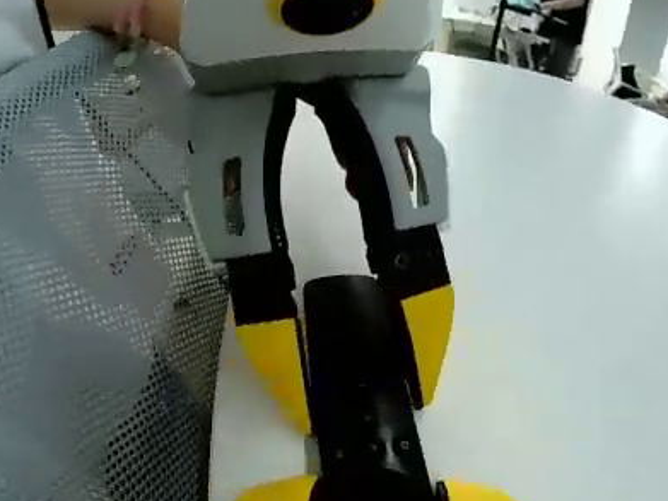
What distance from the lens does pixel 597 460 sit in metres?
0.107

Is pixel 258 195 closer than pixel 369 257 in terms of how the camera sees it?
Yes

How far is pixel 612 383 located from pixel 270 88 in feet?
0.666

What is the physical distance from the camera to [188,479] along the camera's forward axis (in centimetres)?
12.4

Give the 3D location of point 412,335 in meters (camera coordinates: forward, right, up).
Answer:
(0.129, 0.029, -0.032)

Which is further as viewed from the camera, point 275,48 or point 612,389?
point 612,389

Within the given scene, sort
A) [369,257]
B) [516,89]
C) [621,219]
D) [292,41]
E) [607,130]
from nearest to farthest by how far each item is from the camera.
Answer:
[292,41], [369,257], [621,219], [607,130], [516,89]

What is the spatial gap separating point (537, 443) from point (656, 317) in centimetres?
13.9

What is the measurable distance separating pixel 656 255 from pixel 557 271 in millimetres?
124

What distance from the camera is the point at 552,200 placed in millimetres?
252

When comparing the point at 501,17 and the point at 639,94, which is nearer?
the point at 501,17

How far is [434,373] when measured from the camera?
5.13 inches

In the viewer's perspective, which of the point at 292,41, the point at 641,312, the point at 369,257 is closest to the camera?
the point at 292,41

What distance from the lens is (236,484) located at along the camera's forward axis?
0.370 feet

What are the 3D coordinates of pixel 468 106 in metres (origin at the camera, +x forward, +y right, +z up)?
(0.400, 0.159, 0.183)

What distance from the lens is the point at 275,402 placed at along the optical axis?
0.139m

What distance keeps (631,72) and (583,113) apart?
294.7cm

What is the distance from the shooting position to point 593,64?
2.670 meters

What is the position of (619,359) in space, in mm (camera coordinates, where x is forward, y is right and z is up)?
(144, 154, -54)

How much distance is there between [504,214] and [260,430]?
207 millimetres

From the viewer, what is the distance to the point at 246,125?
0.115 meters

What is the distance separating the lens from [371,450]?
10.7 centimetres

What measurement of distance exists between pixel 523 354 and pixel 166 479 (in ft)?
0.572
